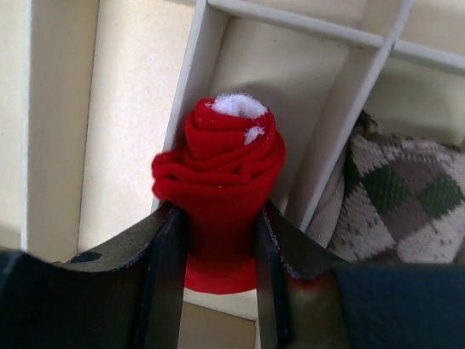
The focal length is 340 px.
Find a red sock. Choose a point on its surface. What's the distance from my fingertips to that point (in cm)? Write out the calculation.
Where the fingertips would meet: at (223, 197), depth ≈ 14.9 cm
Red sock: at (222, 165), depth ≈ 11.6 cm
Forward = object depth - fingertip depth = 11.6 - 14.9 = -3.3 cm
Right of the fingertips ≈ 0.1 cm
Down from the fingertips ≈ -1.5 cm
Distance = √(forward² + right² + down²) = √((-3.3)² + 0.1² + (-1.5)²) = 3.6 cm
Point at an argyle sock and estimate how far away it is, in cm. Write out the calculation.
Pixel: (409, 198)
Edges: (385, 257), (426, 141)
Size in the image = √((426 - 385)² + (257 - 141)²) = 123 px
Actual size ≈ 4.1 cm
Depth = focal length × actual size / size in the image = 340 × 4.1 / 123 = 11.3 cm
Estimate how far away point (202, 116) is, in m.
0.116
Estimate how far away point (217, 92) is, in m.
0.154
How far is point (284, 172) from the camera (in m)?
0.164
